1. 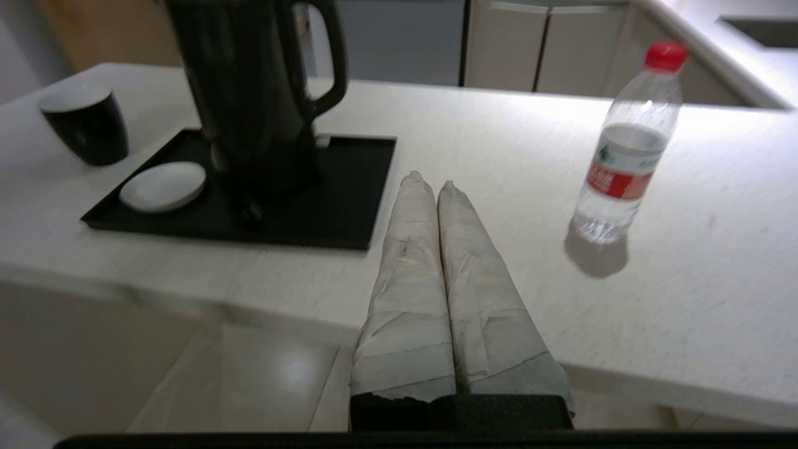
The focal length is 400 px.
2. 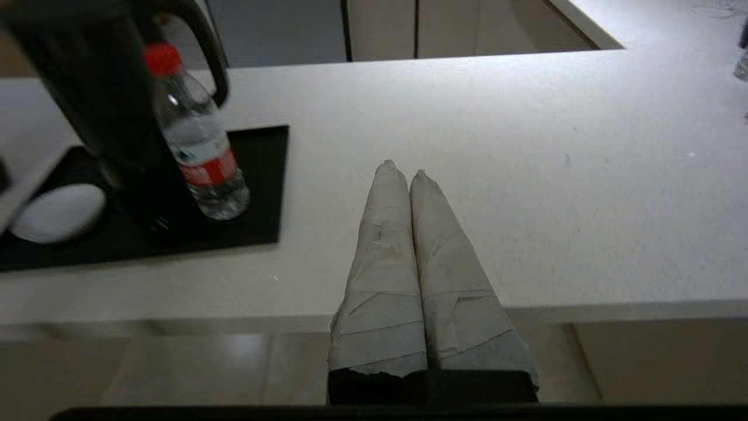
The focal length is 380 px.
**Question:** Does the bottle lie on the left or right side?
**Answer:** Left

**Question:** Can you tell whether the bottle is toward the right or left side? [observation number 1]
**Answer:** Right

